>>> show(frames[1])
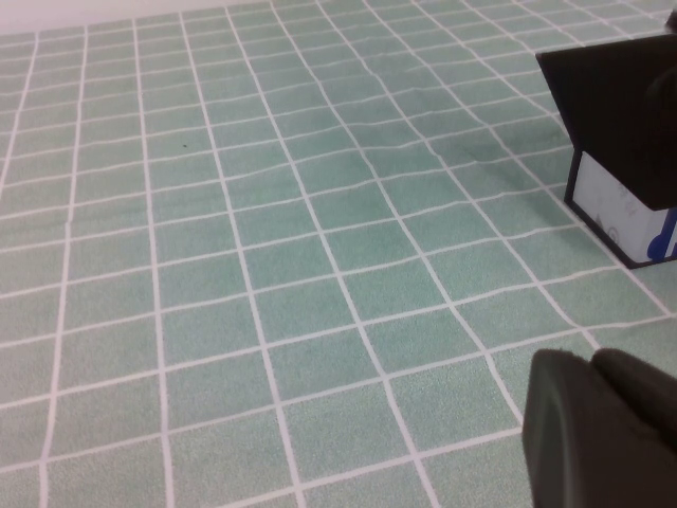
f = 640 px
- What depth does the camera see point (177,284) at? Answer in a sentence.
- The distance from the camera to point (177,284) comes out to 14.0 inches.
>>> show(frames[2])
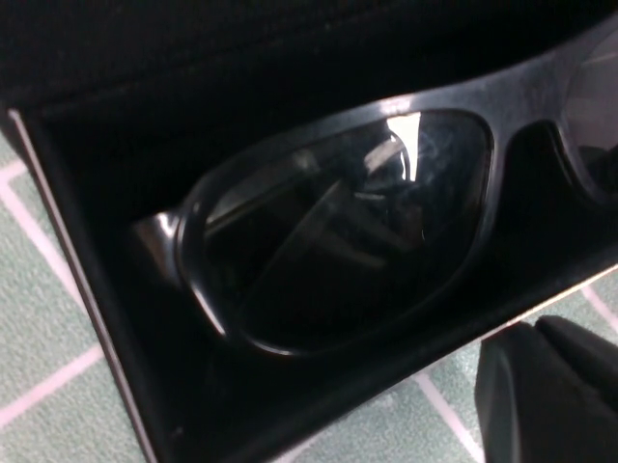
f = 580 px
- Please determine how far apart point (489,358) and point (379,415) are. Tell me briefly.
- The estimated distance from point (379,415) to point (489,358) is 2.0 inches.
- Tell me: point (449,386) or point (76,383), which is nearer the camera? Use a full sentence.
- Point (449,386) and point (76,383) differ in depth, and the closer of them is point (76,383).
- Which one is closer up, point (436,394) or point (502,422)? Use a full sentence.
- Checking point (436,394) against point (502,422), the one with less depth is point (502,422).
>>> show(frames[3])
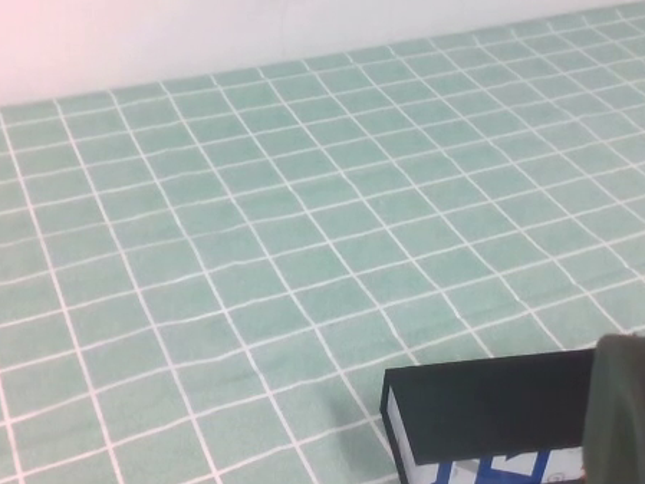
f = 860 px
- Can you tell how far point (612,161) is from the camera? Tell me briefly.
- The camera depth at point (612,161) is 29.1 inches.
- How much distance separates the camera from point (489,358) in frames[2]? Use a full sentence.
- Measured from the camera, point (489,358) in frames[2] is 4.1 inches away.
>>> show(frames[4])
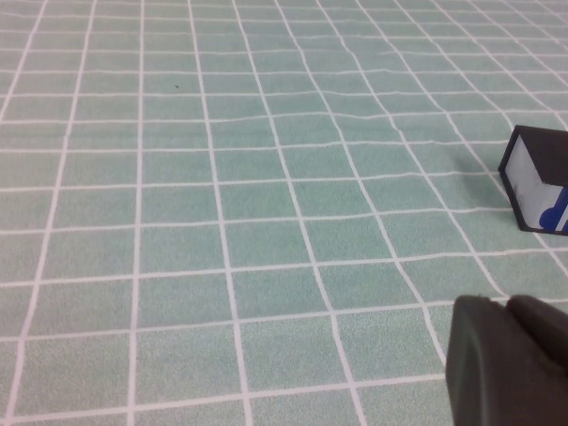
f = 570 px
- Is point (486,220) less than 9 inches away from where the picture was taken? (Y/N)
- N.
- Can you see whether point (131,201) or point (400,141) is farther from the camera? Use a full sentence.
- Seen from the camera, of point (131,201) and point (400,141) the further one is point (400,141).
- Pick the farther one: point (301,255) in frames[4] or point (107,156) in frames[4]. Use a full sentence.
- Comparing point (301,255) in frames[4] with point (107,156) in frames[4], the object at greater depth is point (107,156) in frames[4].
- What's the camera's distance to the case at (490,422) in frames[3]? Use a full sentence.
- The case at (490,422) in frames[3] sits 18.0 inches from the camera.
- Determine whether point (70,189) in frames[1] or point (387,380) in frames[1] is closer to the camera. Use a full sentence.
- Between point (70,189) in frames[1] and point (387,380) in frames[1], the one closer to the camera is point (387,380) in frames[1].
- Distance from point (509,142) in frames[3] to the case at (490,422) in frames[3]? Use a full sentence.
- Measured in 3D, the distance from the case at (490,422) in frames[3] to point (509,142) in frames[3] is 14.3 inches.
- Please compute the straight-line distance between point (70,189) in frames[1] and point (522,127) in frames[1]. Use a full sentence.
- The distance from point (70,189) in frames[1] to point (522,127) in frames[1] is 12.7 inches.
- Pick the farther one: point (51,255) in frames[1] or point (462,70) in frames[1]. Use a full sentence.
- Seen from the camera, of point (51,255) in frames[1] and point (462,70) in frames[1] the further one is point (462,70) in frames[1].
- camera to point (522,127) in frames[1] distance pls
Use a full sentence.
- Seen from the camera, point (522,127) in frames[1] lies at a depth of 18.5 inches.
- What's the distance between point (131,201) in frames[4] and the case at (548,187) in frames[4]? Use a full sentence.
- Measured in 3D, the distance from point (131,201) in frames[4] to the case at (548,187) in frames[4] is 10.0 inches.
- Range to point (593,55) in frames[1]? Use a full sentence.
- The photo places point (593,55) in frames[1] at a depth of 14.0 inches.
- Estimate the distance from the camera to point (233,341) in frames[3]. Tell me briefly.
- Point (233,341) in frames[3] sits 22.5 inches from the camera.
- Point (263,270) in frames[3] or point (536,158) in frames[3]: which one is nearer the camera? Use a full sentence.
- Comparing how far point (263,270) in frames[3] and point (536,158) in frames[3] are from the camera, the nearer is point (263,270) in frames[3].
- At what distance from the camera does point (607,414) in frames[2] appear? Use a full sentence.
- From the lens, point (607,414) in frames[2] is about 3.0 inches away.
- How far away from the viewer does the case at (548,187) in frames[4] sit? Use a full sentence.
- Looking through the camera, the case at (548,187) in frames[4] is about 13.5 inches away.
